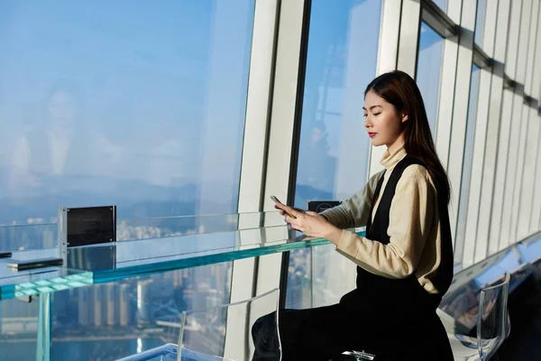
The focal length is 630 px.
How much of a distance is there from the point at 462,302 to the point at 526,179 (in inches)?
85.7

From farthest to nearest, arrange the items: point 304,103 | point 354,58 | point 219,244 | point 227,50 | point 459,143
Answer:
point 459,143 → point 354,58 → point 304,103 → point 227,50 → point 219,244

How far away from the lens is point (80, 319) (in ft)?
6.50

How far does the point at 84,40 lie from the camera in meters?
1.90

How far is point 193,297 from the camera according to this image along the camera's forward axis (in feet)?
8.36

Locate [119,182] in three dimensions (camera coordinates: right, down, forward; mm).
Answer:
(-493, 7, 2057)

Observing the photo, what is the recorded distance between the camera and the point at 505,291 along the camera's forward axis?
7.01ft

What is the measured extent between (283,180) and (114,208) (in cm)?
127

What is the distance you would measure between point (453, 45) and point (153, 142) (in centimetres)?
416

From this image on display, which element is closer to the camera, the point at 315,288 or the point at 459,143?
the point at 315,288

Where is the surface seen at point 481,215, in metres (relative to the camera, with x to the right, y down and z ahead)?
(2.29, 0.38, 6.85)

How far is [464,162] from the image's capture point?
6.38 meters

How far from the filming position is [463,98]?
582 cm

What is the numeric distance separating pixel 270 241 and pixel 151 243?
33 cm

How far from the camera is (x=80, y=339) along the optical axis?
2.01 metres

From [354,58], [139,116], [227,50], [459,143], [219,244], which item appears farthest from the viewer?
[459,143]

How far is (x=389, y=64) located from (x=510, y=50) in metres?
3.09

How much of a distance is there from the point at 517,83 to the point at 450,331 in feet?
11.9

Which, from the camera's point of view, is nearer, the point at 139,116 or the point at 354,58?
the point at 139,116

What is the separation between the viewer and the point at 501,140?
22.1ft

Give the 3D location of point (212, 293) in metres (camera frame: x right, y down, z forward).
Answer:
(-0.24, 0.48, 2.65)

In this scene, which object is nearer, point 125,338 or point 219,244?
point 219,244

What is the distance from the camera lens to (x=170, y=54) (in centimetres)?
225
